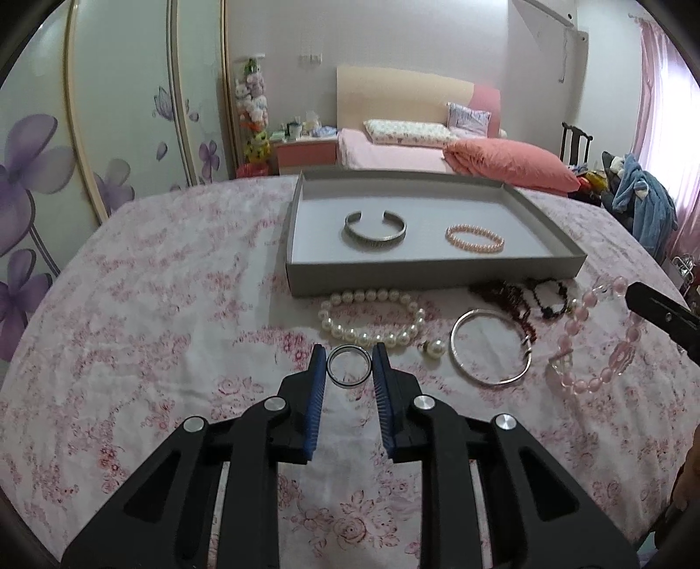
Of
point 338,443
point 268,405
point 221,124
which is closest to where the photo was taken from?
point 268,405

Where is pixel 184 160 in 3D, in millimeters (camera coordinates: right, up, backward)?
(-937, 707, -1213)

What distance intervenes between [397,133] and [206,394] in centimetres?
190.0

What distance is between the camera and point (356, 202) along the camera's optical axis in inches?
13.48

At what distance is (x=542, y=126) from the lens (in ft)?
6.28

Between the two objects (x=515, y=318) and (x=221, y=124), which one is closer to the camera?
(x=515, y=318)

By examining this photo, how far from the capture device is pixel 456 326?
0.20 metres

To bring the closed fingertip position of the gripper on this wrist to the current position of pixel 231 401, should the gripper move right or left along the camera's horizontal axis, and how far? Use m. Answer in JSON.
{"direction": "left", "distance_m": 0.075}

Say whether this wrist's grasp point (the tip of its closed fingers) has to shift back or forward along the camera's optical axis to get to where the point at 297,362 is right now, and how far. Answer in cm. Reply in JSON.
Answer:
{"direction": "forward", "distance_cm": 4.3}

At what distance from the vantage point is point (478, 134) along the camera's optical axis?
183.0cm

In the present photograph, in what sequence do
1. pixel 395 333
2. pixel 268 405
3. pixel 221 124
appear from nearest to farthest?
pixel 268 405
pixel 395 333
pixel 221 124

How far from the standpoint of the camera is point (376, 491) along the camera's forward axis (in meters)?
0.11

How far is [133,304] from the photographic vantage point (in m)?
0.20

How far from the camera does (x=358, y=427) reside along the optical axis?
142mm

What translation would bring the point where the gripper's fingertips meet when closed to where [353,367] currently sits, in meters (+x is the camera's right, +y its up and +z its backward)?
(0.003, -0.020, -0.041)

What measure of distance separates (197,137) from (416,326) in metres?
1.75

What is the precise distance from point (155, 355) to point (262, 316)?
0.316ft

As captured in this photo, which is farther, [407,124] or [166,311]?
[407,124]

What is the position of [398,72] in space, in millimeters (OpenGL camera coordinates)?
(397, 1700, -1635)

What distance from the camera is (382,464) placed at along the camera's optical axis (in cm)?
12.5

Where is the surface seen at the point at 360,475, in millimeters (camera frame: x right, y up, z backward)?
(6, -104, -120)

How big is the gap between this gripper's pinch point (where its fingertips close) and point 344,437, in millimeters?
53

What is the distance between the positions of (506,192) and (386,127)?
1.65 meters

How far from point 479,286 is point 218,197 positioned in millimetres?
380

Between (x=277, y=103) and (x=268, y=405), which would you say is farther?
(x=277, y=103)

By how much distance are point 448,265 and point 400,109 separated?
218.7 cm

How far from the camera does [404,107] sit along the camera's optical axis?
1.83 metres
